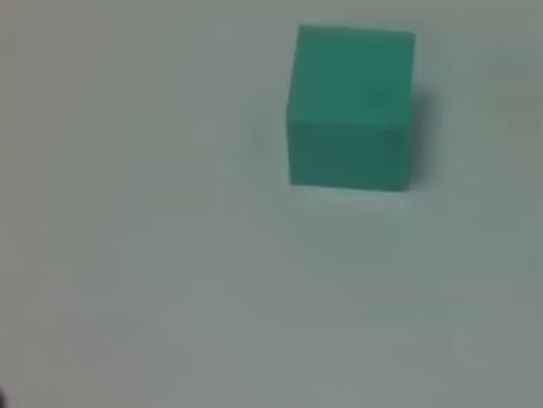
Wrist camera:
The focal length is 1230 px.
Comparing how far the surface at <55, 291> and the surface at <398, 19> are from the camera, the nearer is the surface at <55, 291>.
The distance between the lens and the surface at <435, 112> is four hundred forty millimetres.
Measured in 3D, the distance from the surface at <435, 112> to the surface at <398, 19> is forty-six millimetres.
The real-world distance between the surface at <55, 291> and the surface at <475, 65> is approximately one hundred seventy millimetres.
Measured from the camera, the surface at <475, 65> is four hundred fifty-two millimetres away.
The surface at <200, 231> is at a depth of four hundred fifteen millimetres.
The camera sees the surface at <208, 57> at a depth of four hundred fifty-six millimetres.
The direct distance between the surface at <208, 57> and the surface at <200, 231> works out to seventy-five millimetres.
